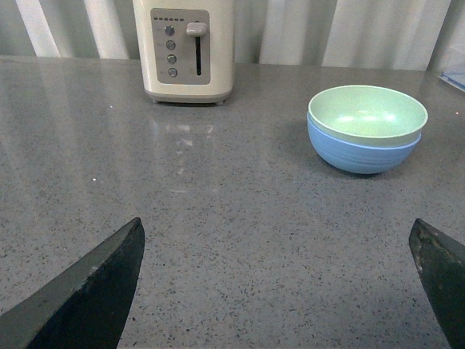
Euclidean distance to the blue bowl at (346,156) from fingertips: 0.276 m
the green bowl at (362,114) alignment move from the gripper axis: 0.157 m to the right and 0.094 m down
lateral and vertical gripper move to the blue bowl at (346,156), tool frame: 0.105 m to the right and 0.102 m down
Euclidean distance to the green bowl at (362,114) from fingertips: 0.387 m
